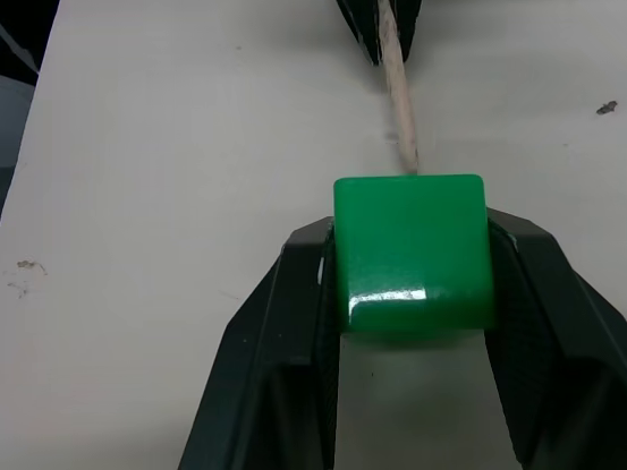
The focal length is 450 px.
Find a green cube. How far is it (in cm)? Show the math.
Position in the image: (413, 253)
Endpoints: (409, 176), (419, 333)
Size in the image = √((419 - 409)² + (333 - 176)²) = 157 px
Physical size ≈ 2.8 cm
Depth = focal length · physical size / size in the image = 450 · 2.8 / 157 = 8.0 cm
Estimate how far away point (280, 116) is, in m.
0.120
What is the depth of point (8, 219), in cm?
10.8
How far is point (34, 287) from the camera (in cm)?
10.1
